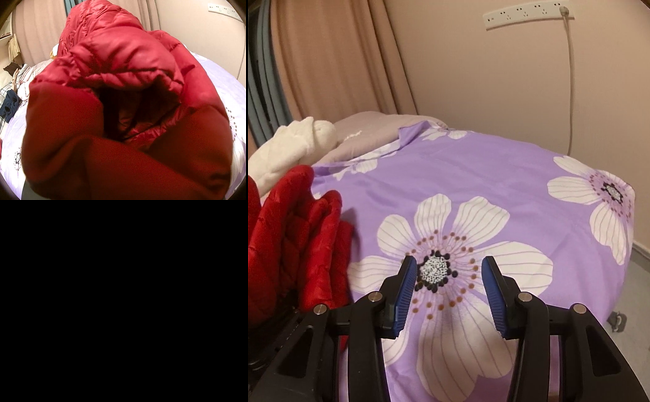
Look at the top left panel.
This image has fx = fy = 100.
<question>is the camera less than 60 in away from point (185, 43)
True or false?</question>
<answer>True</answer>
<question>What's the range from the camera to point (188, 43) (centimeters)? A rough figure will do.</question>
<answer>It's 72 cm away.</answer>
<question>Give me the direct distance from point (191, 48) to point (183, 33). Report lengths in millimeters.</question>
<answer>Looks like 205 mm.</answer>
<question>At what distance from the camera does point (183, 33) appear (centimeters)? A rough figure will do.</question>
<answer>70 cm.</answer>
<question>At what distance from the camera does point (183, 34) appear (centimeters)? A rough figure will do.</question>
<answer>About 72 cm from the camera.</answer>
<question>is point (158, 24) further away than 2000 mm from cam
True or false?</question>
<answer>False</answer>
